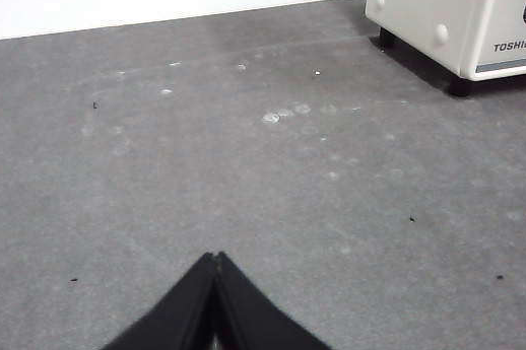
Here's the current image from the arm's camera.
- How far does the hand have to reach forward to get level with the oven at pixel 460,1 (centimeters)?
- ~30.8 centimeters
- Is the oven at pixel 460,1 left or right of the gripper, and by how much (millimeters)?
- 211 millimeters to the right
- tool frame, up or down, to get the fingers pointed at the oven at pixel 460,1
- up
